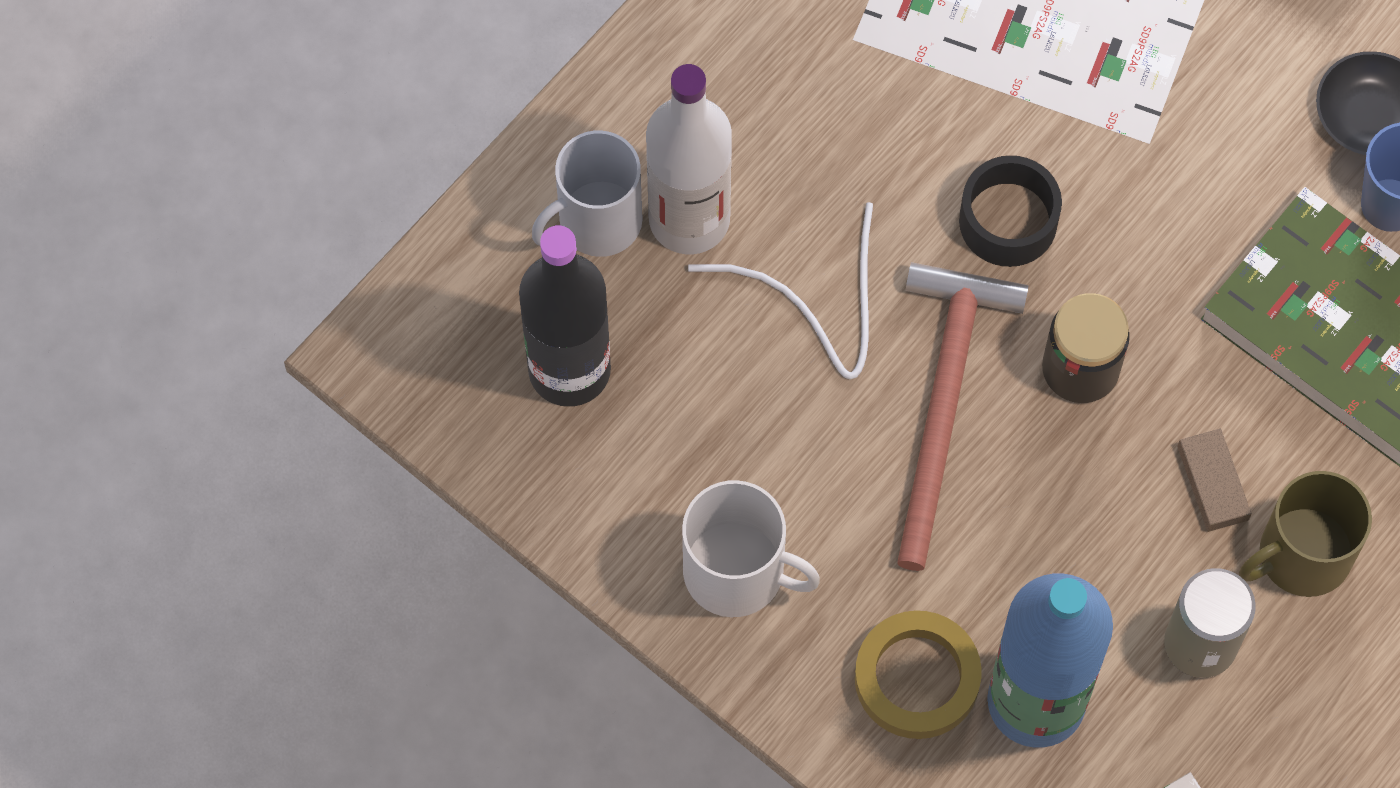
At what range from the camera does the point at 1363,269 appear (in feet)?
11.508

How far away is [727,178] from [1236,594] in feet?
1.925

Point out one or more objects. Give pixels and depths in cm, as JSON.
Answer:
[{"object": "can", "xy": [1209, 622], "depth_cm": 329.6}, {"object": "mug", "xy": [597, 193], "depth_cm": 356.3}]

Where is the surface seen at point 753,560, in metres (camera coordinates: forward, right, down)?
(3.439, 0.048, 0.150)

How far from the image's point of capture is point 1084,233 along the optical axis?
3553 millimetres

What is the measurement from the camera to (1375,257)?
351.2 centimetres

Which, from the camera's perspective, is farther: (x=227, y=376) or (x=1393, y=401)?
(x=227, y=376)

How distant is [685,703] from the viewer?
14.159ft

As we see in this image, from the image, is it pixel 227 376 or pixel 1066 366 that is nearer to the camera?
pixel 1066 366

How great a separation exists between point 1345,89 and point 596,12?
4.149ft

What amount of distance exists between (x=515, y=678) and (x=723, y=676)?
951 mm

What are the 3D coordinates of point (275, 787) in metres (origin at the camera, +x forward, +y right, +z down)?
(4.282, -0.475, 0.441)

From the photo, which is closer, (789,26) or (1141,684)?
(1141,684)

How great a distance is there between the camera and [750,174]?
357.4 cm

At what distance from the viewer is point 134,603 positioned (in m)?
4.357

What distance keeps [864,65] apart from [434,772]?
109.6 cm

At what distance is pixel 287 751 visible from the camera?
429.6 centimetres

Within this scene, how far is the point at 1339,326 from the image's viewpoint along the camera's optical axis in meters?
3.488
